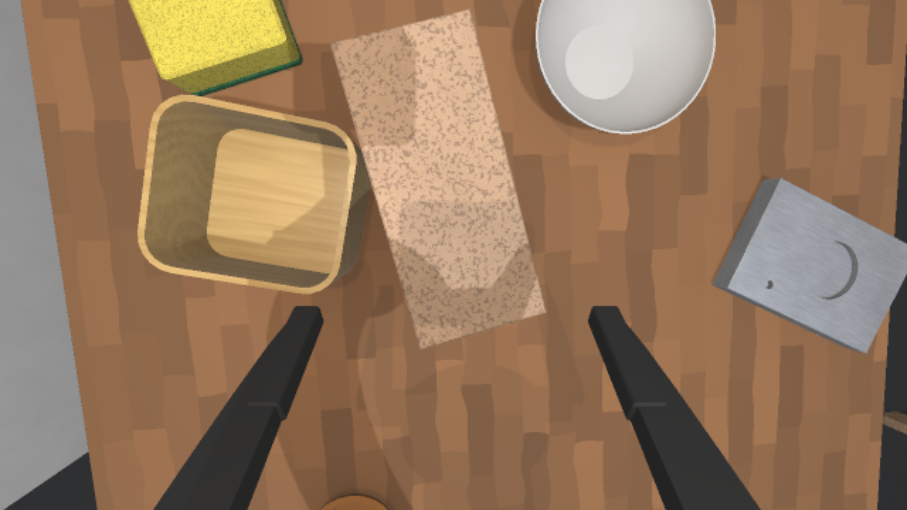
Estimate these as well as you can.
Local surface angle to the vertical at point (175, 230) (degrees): 0 deg
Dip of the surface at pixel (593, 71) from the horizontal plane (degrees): 0 deg
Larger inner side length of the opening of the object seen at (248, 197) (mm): 93 millimeters
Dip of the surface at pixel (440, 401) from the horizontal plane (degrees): 0 deg
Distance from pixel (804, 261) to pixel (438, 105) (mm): 284 millimeters
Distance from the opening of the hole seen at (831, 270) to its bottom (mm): 4 millimeters
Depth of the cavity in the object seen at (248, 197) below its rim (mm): 53 millimeters
